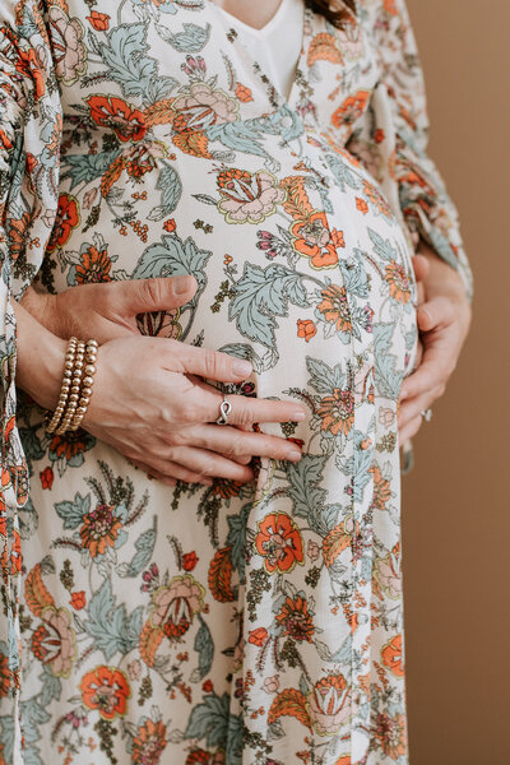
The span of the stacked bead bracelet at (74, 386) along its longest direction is 6.2 centimeters.
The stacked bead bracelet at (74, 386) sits 74.0 centimeters from the camera.
